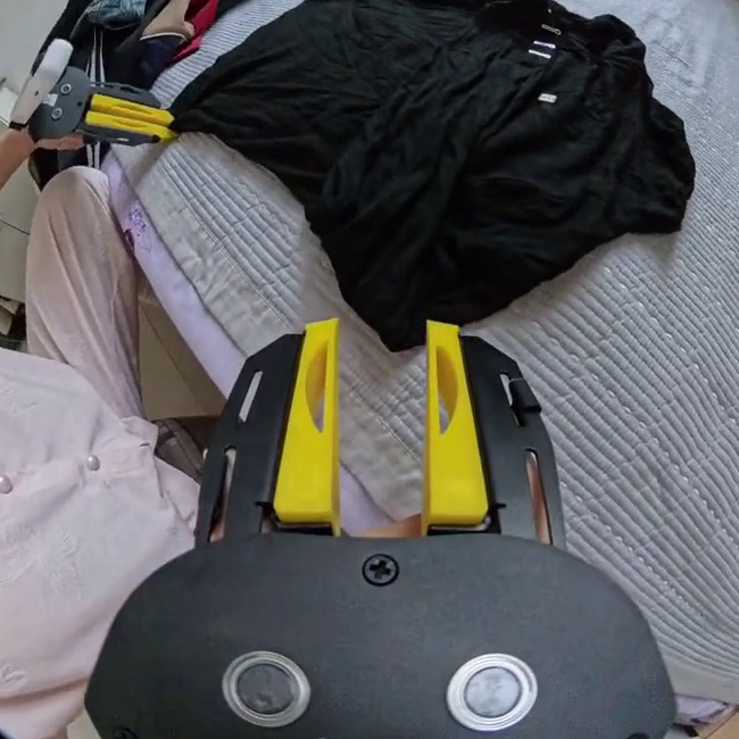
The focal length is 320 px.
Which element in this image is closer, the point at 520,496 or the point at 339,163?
the point at 520,496

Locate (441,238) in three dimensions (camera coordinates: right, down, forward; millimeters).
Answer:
(51, -92, 207)

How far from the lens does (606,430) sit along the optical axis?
19.5cm

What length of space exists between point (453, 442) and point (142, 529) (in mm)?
383

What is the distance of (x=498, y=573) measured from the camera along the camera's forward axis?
1.88 inches

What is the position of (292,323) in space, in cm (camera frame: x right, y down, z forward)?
(-5.9, -3.4, 23.8)

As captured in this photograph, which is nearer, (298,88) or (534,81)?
(534,81)

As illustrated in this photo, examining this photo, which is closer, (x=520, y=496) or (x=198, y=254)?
(x=520, y=496)

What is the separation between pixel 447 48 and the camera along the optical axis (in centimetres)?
20.7

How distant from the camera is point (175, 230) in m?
0.279

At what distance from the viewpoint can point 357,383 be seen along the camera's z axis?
22.7 cm

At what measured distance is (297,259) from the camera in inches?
9.46

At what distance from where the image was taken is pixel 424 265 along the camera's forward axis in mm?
210

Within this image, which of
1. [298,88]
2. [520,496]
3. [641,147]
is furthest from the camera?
[298,88]

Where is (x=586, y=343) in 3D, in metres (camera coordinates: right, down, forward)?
(0.159, -0.014, 0.200)

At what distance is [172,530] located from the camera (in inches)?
12.61

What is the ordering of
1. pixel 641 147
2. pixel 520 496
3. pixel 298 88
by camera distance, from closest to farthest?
pixel 520 496
pixel 641 147
pixel 298 88

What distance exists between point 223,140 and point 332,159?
15.1 cm

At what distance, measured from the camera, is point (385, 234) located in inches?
8.39

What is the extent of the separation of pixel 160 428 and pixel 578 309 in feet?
2.041

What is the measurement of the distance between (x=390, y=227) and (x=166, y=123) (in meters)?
0.353

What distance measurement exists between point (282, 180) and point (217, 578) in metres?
0.294
